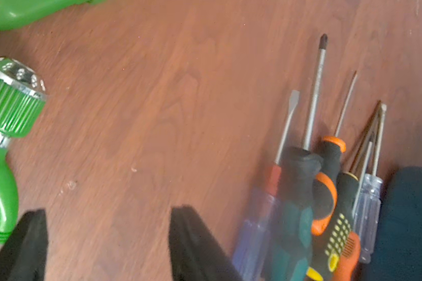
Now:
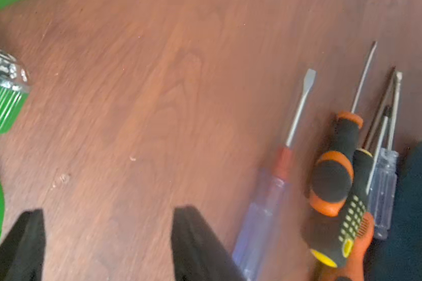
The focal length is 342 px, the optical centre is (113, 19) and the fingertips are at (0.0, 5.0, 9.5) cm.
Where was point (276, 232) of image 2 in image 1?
[268, 248]
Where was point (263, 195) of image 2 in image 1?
[255, 211]
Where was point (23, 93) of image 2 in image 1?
[41, 100]
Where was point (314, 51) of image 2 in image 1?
[300, 77]
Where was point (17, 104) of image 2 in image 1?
[36, 111]
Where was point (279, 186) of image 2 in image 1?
[270, 202]
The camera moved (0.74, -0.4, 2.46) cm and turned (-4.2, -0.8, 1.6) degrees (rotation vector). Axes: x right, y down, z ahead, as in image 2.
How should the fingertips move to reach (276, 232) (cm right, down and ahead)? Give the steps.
In image 1: (268, 248)
Lens distortion: small
Corrected for the turn = (268, 248) rotated by (4.2, 0.8, -1.6) degrees = (273, 210)
Parallax in y = 210 − 232 = -22 px
Pixels from centre = 210 − 19 = 191 px
Depth = (focal length × move down − pixels from centre × move ahead) ÷ parallax = (342 × (-0.4) − 191 × 2.46) ÷ (-22) = (-136.8 − 469.86) ÷ (-22) = -606.66 ÷ (-22) = 27.6 cm
Right of the camera ≈ 13.2 cm
Down from the camera ≈ 16.1 cm
Offset = (right, down, depth) − fingertips = (13.2, 16.1, 27.6) − (0.0, 5.0, 9.5) = (13.2, 11.1, 18.1) cm
Between the fingers? no
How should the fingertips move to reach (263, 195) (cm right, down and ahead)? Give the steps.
In image 1: (255, 211)
Lens distortion: small
Corrected for the turn = (255, 211) rotated by (4.2, 0.8, -1.6) degrees = (260, 176)
Parallax in y = 176 − 195 = -19 px
Pixels from centre = 176 − 19 = 157 px
Depth = (focal length × move down − pixels from centre × move ahead) ÷ parallax = (342 × (-0.4) − 157 × 2.46) ÷ (-19) = (-136.8 − 386.22) ÷ (-19) = -523.02 ÷ (-19) = 27.5 cm
Right of the camera ≈ 12.1 cm
Down from the camera ≈ 13.2 cm
Offset = (right, down, depth) − fingertips = (12.1, 13.2, 27.5) − (0.0, 5.0, 9.5) = (12.1, 8.2, 18.0) cm
Between the fingers? no
